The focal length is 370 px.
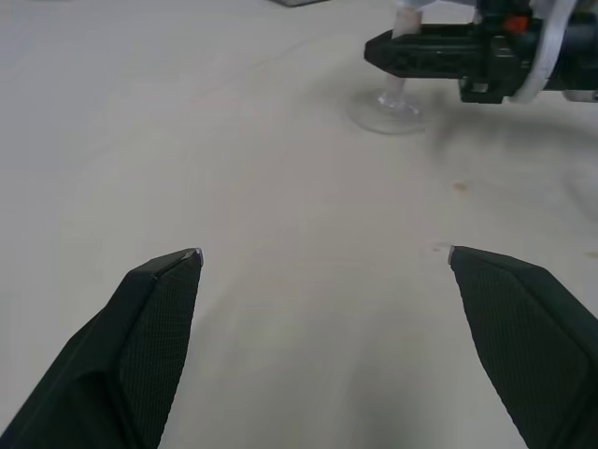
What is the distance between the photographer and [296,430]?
0.126 m

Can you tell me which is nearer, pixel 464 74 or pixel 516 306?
pixel 516 306

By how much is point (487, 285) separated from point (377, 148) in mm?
206

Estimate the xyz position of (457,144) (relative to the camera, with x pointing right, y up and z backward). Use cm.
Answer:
(12.2, 6.3, -28.7)

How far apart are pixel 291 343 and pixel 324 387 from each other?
0.080ft

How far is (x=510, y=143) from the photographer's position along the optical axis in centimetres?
29.2

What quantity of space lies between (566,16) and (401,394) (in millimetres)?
239

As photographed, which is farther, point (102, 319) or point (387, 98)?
point (387, 98)

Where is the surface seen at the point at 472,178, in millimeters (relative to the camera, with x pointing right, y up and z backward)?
(120, 33, -258)

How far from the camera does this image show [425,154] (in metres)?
0.275

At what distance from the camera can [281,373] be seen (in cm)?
14.6

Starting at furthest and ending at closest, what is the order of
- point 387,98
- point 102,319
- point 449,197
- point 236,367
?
point 387,98
point 449,197
point 236,367
point 102,319

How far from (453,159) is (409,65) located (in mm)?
74

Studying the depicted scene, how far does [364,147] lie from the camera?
27.8 centimetres

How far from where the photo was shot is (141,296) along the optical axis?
0.069 m

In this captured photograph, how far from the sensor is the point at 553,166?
0.893 feet

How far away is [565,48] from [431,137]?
9.8 cm

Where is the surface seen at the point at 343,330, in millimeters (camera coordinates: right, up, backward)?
(18, -45, -159)

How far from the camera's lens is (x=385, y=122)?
305mm

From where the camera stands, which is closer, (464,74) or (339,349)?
(339,349)

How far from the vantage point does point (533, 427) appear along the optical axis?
68 millimetres

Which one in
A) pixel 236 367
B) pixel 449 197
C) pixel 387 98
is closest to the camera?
pixel 236 367

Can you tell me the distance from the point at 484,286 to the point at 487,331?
0.010 m
